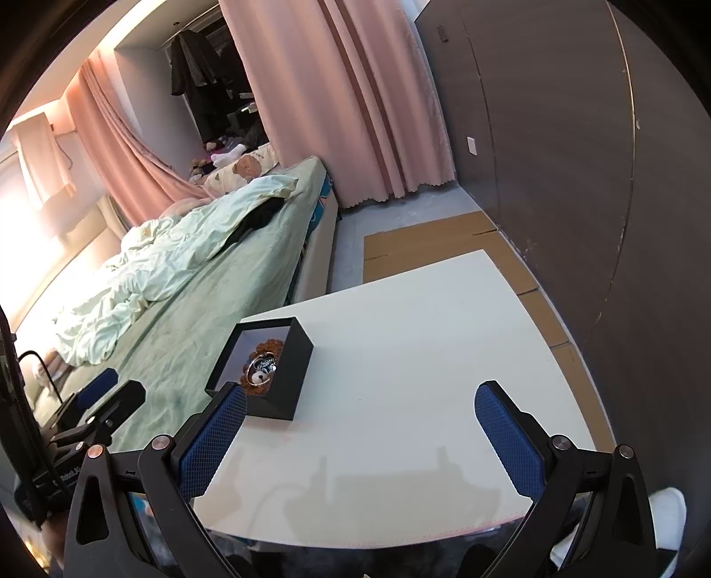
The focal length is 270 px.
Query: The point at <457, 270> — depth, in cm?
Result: Depth: 38.2 cm.
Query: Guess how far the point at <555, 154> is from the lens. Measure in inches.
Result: The camera is 19.6 in from the point at <555, 154>.
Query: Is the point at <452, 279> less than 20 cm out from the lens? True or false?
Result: false
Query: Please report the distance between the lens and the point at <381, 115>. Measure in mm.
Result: About 1289 mm.
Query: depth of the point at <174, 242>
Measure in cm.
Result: The camera is 106.4 cm from the point at <174, 242>.
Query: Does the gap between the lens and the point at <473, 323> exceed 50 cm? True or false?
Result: false
